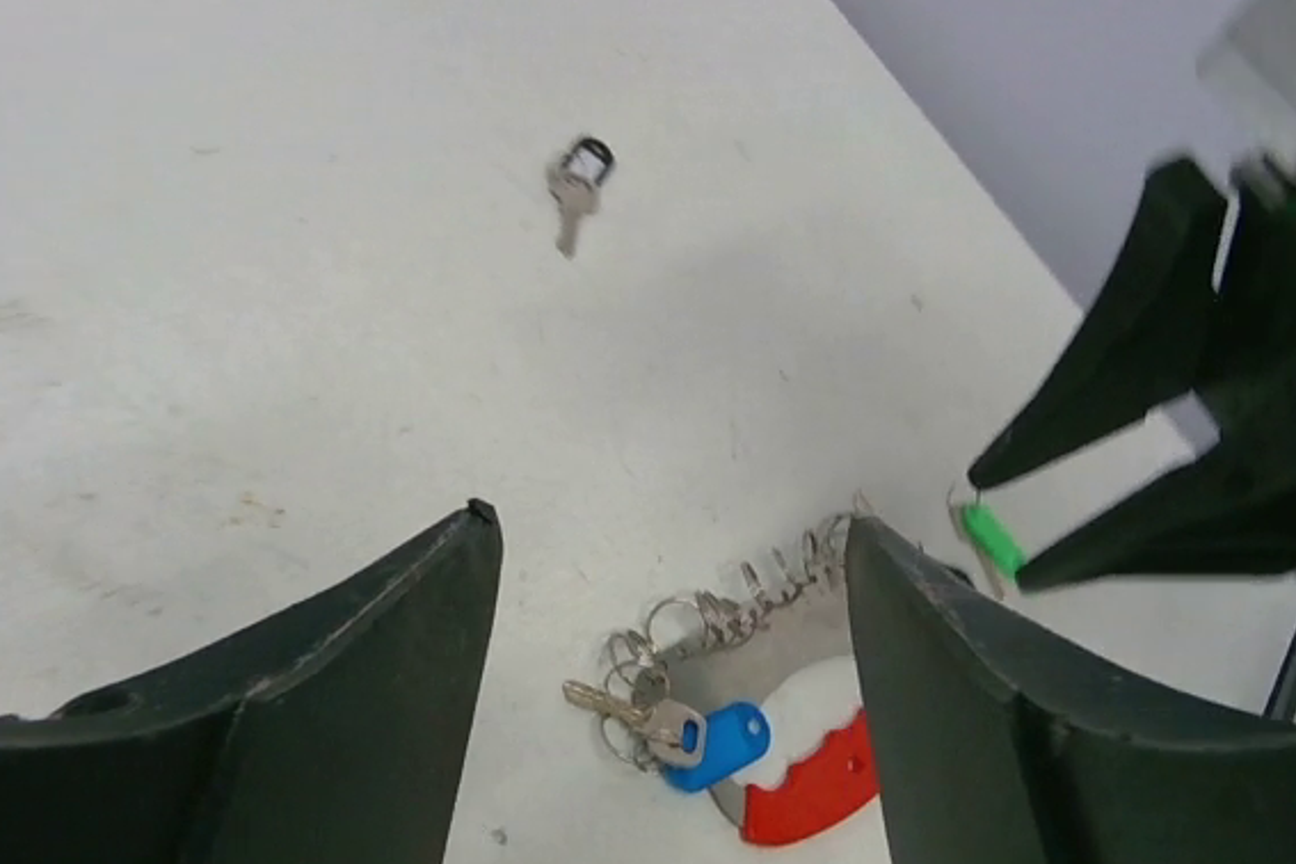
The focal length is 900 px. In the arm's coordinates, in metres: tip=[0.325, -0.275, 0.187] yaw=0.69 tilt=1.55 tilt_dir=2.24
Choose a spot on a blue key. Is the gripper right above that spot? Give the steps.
Blue key: at (739, 737)
Going straight down, the gripper lands at: (382, 782)
Offset right in the image ≈ 0.120 m
Offset up in the image ≈ 0.034 m
Image right, in the arm's axes = (cos(yaw), sin(yaw)) = (cos(0.69), sin(0.69)) = (0.771, 0.637)
Image up, in the arm's axes = (-sin(yaw), cos(yaw)) = (-0.637, 0.771)
Move = offset right × image right + offset up × image up = 0.120 × (0.771, 0.637) + 0.034 × (-0.637, 0.771) = (0.071, 0.103) m
Target = tip + move = (0.325, -0.275) + (0.071, 0.103) = (0.396, -0.172) m
Distance to move = √(0.071² + 0.103²) = 0.125 m
Lined up (within 0.02 m)? 0.125 ≥ 0.02, so no
